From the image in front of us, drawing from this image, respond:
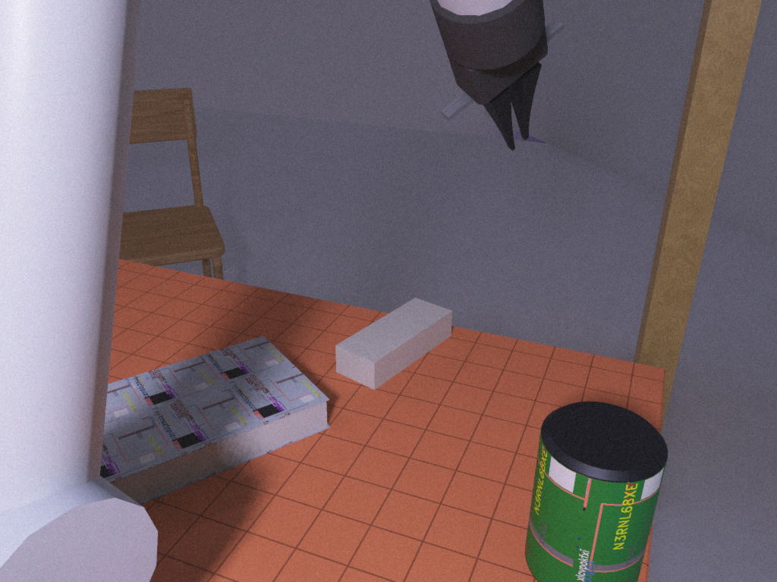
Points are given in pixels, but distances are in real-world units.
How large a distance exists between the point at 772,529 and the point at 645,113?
9.362 ft

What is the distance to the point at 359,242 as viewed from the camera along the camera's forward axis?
3267 millimetres

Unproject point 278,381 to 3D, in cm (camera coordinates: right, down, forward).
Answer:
(-9.7, 7.9, 60.3)

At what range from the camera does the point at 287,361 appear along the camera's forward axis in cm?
63.1

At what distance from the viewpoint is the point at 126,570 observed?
1.042 feet

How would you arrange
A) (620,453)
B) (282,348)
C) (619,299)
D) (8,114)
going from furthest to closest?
(619,299) → (282,348) → (620,453) → (8,114)

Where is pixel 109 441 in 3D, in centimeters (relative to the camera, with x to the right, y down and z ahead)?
(-21.4, 11.6, 52.8)

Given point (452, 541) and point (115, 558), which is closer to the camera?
point (115, 558)

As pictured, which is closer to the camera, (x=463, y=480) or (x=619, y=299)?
(x=463, y=480)

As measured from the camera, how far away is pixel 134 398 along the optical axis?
1.896ft

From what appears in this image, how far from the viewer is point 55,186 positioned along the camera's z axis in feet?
0.84

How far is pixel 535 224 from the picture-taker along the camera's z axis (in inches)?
137.45

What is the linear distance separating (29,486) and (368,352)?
38.5 cm

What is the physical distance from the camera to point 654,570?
5.111ft

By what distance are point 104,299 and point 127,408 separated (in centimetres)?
30.8

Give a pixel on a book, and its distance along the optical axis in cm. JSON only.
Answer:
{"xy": [205, 417], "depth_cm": 55.6}

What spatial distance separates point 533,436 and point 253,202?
3.34m

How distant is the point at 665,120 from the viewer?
3829mm

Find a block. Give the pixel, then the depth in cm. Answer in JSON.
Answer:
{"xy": [393, 342], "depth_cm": 66.2}
